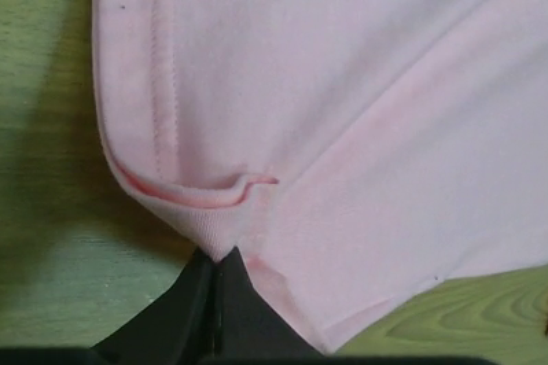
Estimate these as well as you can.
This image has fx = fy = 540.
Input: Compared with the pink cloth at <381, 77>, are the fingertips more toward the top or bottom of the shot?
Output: The fingertips are closer to the bottom edge than the pink cloth at <381, 77>.
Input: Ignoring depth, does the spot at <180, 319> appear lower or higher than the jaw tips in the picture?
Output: In the picture, the spot at <180, 319> appears lower than the jaw tips.
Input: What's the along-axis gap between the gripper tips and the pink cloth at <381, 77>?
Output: Looks like 11.4 cm.
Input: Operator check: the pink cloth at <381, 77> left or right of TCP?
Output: Right, no doubt.
